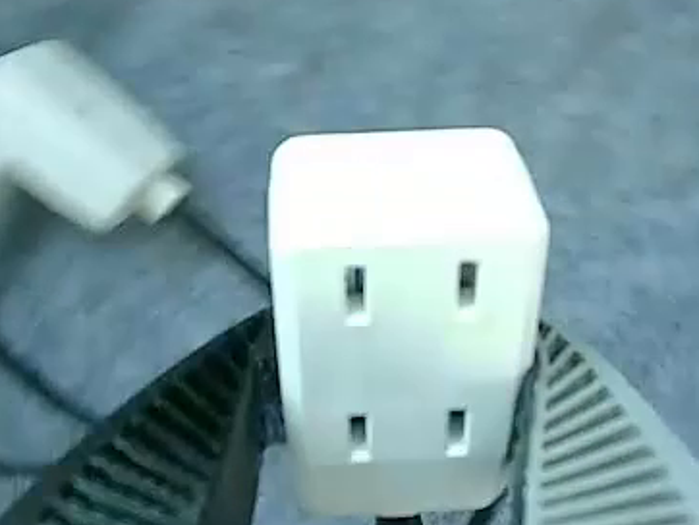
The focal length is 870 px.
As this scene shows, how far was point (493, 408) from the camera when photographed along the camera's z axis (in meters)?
0.122

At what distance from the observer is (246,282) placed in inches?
9.66

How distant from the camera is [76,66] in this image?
0.764 feet

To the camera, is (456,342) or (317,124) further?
(317,124)

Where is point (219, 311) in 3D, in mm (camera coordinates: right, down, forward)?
(-37, 14, 251)

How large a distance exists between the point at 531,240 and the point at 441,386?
2.5 centimetres

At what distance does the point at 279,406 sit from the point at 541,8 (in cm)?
12.6

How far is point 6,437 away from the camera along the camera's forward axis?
0.282 m

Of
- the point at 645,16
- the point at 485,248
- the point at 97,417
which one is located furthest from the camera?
the point at 97,417

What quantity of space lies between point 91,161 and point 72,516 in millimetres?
143

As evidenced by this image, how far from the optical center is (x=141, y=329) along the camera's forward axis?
25.8 cm

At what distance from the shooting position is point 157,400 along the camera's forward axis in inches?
4.21

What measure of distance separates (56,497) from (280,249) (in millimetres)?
37

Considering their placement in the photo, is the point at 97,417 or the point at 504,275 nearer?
the point at 504,275

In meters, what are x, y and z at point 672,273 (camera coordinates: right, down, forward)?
(0.081, 0.003, 0.219)

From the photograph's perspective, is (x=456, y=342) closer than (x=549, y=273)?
Yes

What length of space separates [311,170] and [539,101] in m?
0.114

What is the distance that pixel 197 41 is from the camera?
0.224 meters

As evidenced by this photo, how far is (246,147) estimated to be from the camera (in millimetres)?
231

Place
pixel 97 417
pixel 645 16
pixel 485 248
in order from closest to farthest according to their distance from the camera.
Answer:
1. pixel 485 248
2. pixel 645 16
3. pixel 97 417

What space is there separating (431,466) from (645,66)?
12.1 centimetres

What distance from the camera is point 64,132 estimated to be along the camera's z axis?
8.59 inches

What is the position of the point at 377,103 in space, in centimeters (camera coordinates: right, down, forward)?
(0.7, -4.0, 21.9)
